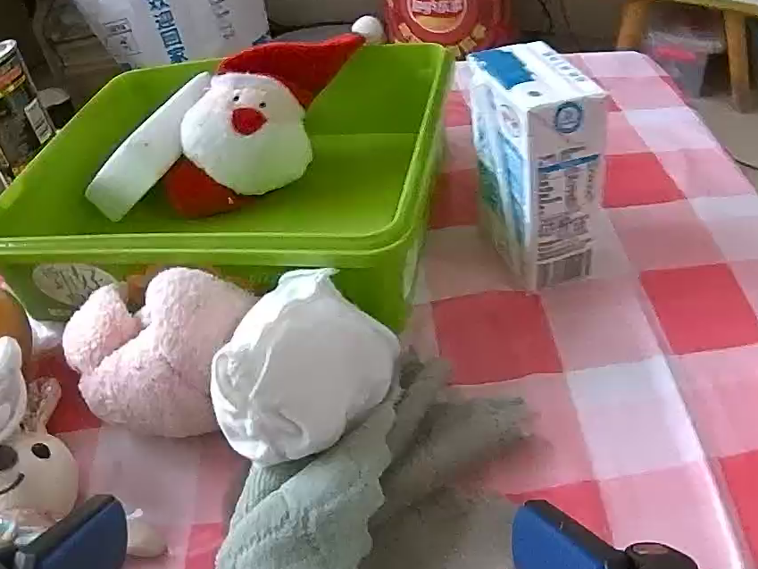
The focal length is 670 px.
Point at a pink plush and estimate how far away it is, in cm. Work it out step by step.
Position in the image: (153, 358)
Opposite edges: (125, 429), (177, 267)
Apparent span = sqrt((177 - 125)^2 + (429 - 267)^2) = 170 px
Actual span: about 7.2 cm
Depth = focal length * actual span / apparent span = 670 * 7.2 / 170 = 28.4 cm
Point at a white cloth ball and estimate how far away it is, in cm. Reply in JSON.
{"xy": [304, 376], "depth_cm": 22.4}
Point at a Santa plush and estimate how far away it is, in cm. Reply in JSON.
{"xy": [246, 139], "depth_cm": 36.1}
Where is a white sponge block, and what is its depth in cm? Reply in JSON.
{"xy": [135, 162], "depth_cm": 37.6}
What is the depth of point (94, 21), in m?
1.094
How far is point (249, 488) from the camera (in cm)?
24.4
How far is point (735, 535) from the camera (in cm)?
21.0
